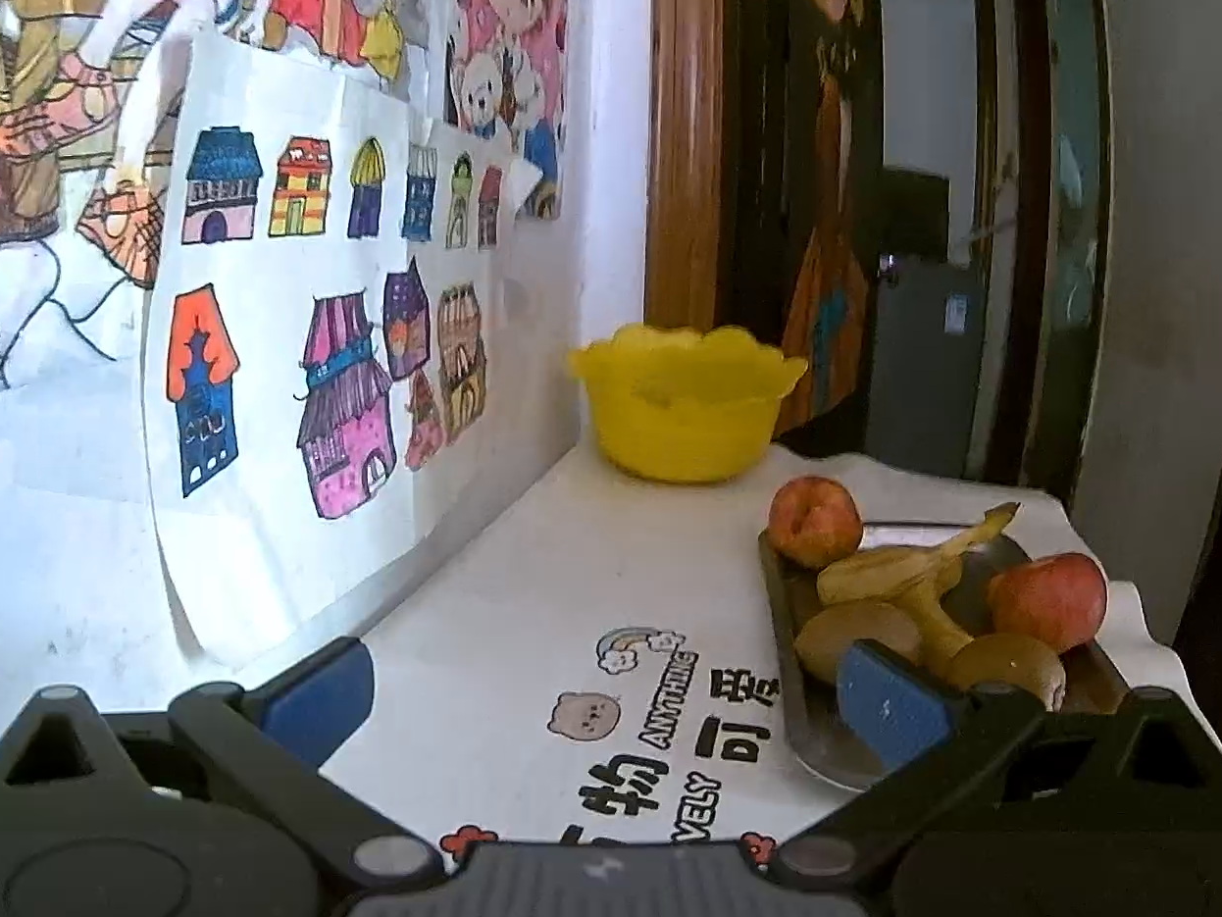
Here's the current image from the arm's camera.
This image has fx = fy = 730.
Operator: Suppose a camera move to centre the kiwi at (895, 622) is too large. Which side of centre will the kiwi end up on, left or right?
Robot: Left
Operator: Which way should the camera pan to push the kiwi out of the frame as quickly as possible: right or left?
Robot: Left
